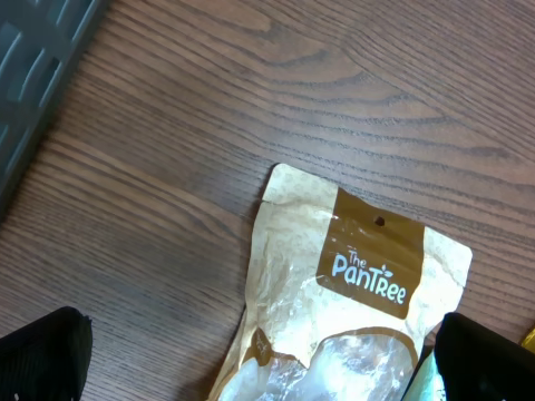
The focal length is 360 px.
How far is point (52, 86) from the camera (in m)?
0.200
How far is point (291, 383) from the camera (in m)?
0.216
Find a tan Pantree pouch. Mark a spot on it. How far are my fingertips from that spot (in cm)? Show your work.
Where the fingertips would meet: at (254, 329), depth ≈ 9.5 cm
Tan Pantree pouch: at (358, 273), depth ≈ 21.4 cm
Forward = object depth - fingertip depth = 21.4 - 9.5 = 11.9 cm
Right of the fingertips ≈ 6.0 cm
Down from the fingertips ≈ 0.9 cm
Distance = sqrt(forward^2 + right^2 + down^2) = sqrt(11.9^2 + 6.0^2 + 0.9^2) = 13.4 cm
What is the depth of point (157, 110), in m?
0.226
